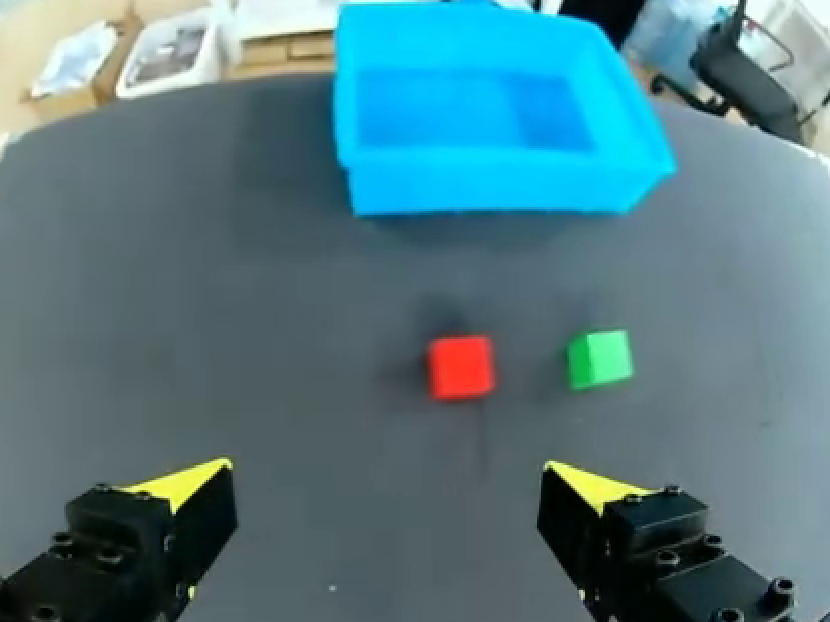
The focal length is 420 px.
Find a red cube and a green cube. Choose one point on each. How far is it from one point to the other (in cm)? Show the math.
Red cube: at (460, 362), depth ≈ 23.2 cm
Green cube: at (598, 354), depth ≈ 23.6 cm
Offset in the image plane ≈ 8.9 cm
Depth offset = 23.6 - 23.2 = 0.4 cm
Total distance = √(offset in the image plane² + depth offset²) = √(8.9² + 0.4²) = 8.9 cm
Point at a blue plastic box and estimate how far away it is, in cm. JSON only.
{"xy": [470, 107], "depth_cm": 32.1}
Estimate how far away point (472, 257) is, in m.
0.28
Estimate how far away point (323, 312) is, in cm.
26.6
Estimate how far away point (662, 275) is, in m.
0.29
